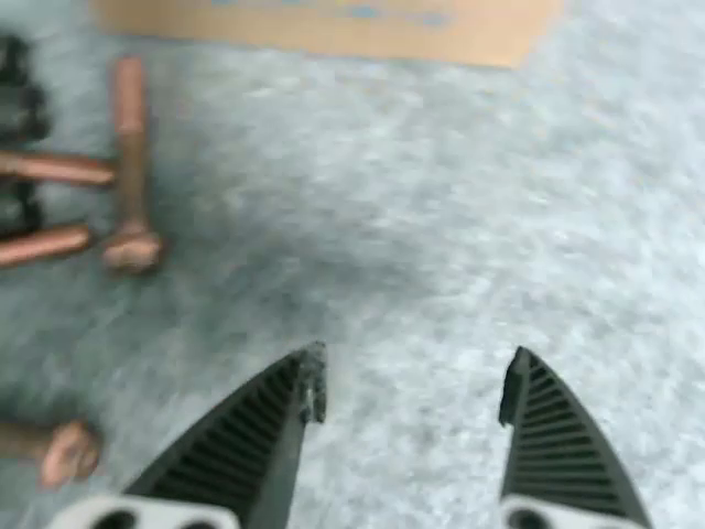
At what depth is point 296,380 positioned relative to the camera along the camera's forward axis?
11.0cm

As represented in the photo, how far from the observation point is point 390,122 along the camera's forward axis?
181 millimetres

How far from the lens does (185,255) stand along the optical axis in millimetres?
167

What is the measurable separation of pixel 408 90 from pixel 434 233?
54 millimetres

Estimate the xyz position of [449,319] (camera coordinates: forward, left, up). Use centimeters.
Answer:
(17.0, -2.9, -1.9)

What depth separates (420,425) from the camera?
16.4cm

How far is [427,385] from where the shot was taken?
0.166m

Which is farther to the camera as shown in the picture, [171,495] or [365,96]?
[365,96]

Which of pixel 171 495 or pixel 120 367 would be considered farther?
pixel 120 367

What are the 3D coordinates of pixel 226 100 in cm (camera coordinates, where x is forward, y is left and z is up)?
(17.8, 5.0, 5.8)

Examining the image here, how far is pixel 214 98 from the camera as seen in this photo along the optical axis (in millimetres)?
177

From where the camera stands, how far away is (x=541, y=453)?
0.295 ft

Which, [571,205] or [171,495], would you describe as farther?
[571,205]

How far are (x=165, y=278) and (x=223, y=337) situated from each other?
0.028m

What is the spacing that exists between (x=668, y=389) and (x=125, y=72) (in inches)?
8.51

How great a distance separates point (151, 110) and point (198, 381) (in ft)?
0.312

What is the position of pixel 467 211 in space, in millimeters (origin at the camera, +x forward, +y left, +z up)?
(177, -36, 19)

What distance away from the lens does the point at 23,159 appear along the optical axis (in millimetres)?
161

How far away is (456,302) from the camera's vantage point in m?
0.172

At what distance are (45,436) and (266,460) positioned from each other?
9.9 cm

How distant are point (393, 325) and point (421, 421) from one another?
33 millimetres
